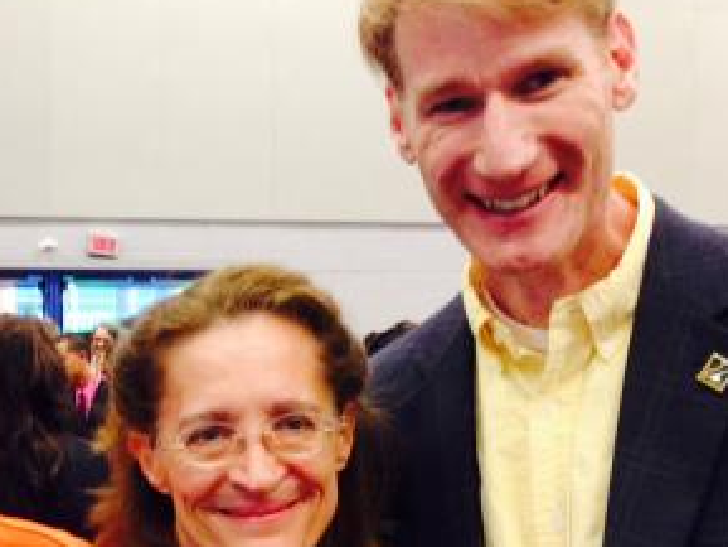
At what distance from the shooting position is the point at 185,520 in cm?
181

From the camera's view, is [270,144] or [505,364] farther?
[270,144]

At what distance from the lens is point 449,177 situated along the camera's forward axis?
66.3 inches

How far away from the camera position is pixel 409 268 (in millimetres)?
11682

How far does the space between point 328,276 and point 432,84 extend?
9.76 meters

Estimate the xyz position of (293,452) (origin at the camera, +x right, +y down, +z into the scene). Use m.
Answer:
(-0.10, 0.25, 1.78)

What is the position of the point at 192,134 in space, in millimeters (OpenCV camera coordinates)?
(-1499, -1211, 11115)

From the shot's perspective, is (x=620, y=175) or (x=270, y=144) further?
(x=270, y=144)

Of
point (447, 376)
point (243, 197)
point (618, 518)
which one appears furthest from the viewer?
point (243, 197)

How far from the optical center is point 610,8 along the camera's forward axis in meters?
1.72

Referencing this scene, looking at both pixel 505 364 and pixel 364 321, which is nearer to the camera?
pixel 505 364

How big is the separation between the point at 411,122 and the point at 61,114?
9526 millimetres

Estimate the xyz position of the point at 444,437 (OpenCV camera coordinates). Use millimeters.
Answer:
(115, 237, 1844)

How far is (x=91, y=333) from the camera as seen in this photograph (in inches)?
392

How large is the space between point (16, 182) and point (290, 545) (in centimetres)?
942

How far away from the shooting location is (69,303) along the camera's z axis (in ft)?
35.9

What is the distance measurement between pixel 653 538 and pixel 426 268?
10.2 meters

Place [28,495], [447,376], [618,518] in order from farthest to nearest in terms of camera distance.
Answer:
[28,495] → [447,376] → [618,518]

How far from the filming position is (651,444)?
1632mm

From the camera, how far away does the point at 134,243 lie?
1097cm

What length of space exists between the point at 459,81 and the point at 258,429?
1.80ft

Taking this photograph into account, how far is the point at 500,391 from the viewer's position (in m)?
1.83

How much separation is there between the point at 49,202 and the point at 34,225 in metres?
0.25
